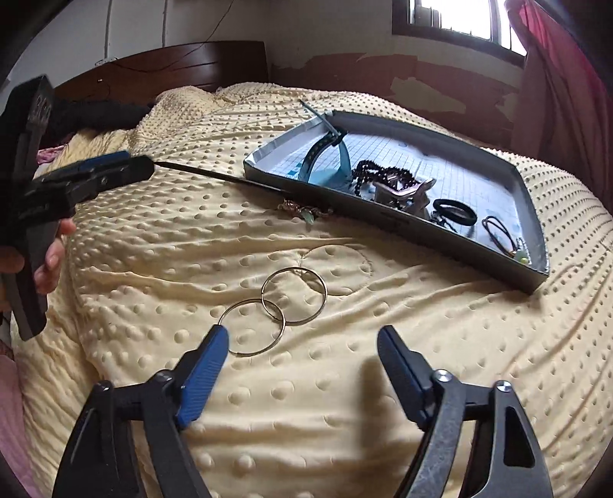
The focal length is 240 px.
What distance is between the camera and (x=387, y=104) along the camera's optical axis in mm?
507

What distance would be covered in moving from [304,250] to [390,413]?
0.13 m

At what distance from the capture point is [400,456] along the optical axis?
75 millimetres

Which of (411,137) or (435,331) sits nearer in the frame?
(435,331)

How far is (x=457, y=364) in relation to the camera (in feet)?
0.34

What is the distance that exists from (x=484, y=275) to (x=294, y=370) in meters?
0.17

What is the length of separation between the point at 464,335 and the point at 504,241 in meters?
0.15

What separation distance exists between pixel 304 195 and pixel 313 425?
19.7cm

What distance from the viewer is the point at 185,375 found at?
70 mm

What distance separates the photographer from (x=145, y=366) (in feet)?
0.37

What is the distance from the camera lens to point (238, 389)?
10.7 centimetres

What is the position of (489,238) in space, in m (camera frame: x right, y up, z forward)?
(0.200, 0.030, 0.192)

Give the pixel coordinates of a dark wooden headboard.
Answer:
(172, 65)

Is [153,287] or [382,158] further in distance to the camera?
[382,158]

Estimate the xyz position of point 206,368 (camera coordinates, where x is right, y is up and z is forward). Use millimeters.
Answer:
(-39, -41, 84)

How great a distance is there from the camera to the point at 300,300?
6.18 inches

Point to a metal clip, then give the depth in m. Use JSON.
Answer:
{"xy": [402, 191], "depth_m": 0.187}

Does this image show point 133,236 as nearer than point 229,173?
Yes

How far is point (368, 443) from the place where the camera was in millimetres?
81
